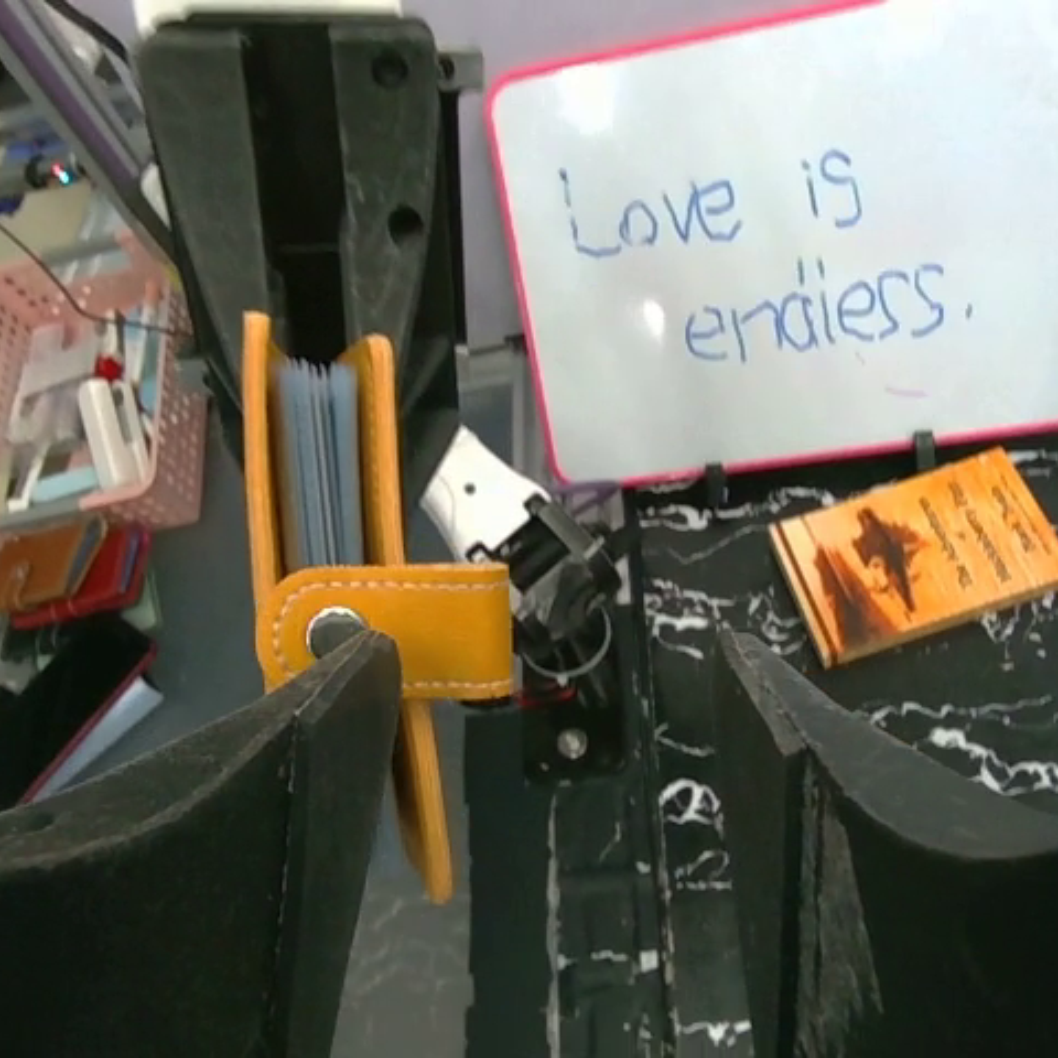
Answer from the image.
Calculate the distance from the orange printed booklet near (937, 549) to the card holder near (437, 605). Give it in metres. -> 0.556 m
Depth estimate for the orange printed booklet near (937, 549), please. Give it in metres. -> 0.646 m
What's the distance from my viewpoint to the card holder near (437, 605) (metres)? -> 0.152 m
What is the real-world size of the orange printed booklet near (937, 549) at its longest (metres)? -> 0.176 m
